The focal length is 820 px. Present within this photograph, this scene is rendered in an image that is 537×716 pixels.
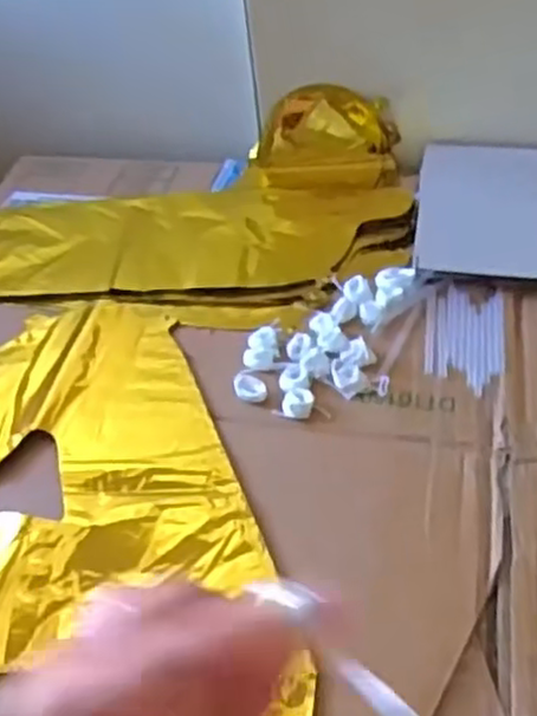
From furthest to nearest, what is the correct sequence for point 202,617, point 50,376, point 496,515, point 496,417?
point 50,376 > point 496,417 > point 496,515 > point 202,617

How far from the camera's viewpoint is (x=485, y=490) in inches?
19.27

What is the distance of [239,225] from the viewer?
2.310 feet

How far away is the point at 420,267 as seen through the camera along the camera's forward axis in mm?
632

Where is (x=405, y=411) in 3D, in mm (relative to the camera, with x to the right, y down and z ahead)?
(91, 36, 542)

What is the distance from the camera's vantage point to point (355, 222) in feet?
2.269

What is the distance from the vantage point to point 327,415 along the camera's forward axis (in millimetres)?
547

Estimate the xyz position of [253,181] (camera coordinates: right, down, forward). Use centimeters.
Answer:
(-1.4, -16.9, 78.2)

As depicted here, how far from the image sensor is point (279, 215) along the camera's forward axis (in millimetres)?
713

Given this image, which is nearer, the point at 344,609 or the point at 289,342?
the point at 344,609

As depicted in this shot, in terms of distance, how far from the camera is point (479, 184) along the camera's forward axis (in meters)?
0.707

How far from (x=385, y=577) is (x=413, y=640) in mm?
41

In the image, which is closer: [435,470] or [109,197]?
[435,470]

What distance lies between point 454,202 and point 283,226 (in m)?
0.147

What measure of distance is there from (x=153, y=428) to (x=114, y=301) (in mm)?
142

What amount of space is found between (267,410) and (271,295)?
12.2 cm

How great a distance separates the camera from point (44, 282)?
0.677 metres

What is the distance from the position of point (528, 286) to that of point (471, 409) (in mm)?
139

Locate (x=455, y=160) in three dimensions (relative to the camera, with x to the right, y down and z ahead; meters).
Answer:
(0.170, -0.180, 0.736)

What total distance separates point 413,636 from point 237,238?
377mm

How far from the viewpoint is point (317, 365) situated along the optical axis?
56.6 centimetres

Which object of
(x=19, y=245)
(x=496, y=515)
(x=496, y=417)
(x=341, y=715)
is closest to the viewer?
(x=341, y=715)

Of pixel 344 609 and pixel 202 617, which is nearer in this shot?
pixel 202 617
